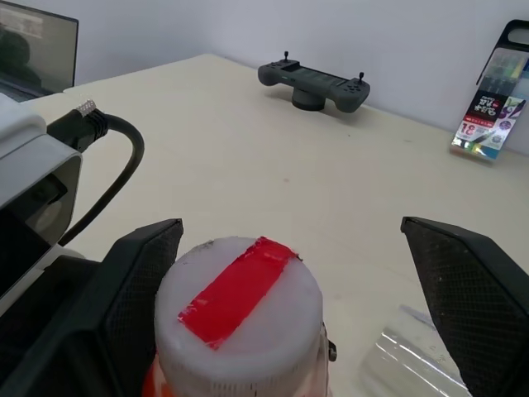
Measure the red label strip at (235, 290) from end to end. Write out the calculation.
True size ≈ 2.8 cm
Endpoints: (195, 334), (280, 244)
Size in the image = √((280 - 195)² + (334 - 244)²) = 124 px
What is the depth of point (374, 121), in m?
0.59
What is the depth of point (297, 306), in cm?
7.0
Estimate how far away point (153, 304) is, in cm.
7.7
